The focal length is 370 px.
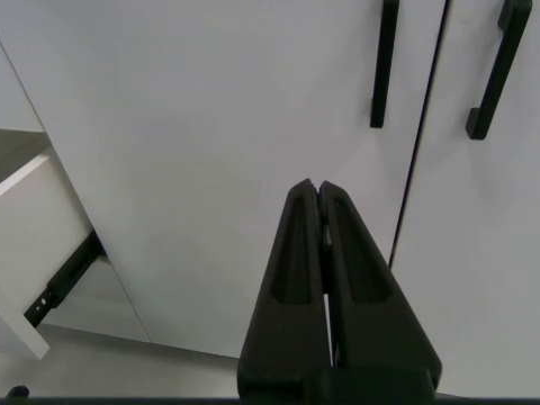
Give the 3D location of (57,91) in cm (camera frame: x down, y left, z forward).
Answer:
(-11.1, 21.3, 37.6)

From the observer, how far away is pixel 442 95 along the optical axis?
0.980ft

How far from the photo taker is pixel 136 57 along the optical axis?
1.088 ft

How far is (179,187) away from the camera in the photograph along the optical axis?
0.418m

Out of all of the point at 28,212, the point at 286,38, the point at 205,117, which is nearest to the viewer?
the point at 286,38

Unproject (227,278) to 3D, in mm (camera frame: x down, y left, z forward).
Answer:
(103, 57, 501)

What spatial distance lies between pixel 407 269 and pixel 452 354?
192 millimetres

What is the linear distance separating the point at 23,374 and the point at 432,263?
31.48 inches

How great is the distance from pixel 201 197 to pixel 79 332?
0.568 m

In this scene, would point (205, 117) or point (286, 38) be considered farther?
point (205, 117)

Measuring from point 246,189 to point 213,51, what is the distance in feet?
0.475

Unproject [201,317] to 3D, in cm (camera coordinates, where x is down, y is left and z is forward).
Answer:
(18.1, 10.7, 57.8)

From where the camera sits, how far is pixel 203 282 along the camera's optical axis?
0.520 metres

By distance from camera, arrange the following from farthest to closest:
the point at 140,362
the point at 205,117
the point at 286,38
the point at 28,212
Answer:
the point at 140,362 → the point at 28,212 → the point at 205,117 → the point at 286,38

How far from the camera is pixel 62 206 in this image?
473 mm

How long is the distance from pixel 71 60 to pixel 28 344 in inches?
12.36

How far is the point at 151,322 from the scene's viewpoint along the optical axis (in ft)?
2.047

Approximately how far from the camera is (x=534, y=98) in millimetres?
282

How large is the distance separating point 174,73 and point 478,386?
2.019 ft

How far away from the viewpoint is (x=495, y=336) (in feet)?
1.538

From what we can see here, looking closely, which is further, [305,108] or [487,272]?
[487,272]

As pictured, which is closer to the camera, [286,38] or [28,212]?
[286,38]

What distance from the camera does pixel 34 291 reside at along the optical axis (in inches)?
17.65
